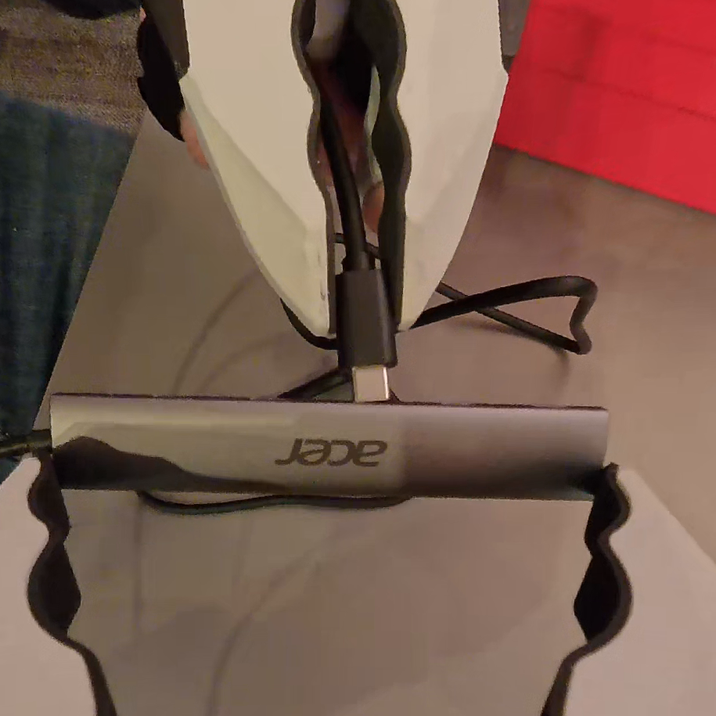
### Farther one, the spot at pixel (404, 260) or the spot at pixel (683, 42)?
the spot at pixel (683, 42)

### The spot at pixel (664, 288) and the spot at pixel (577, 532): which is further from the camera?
the spot at pixel (664, 288)

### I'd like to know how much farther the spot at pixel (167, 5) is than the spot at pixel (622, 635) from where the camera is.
0.063 m

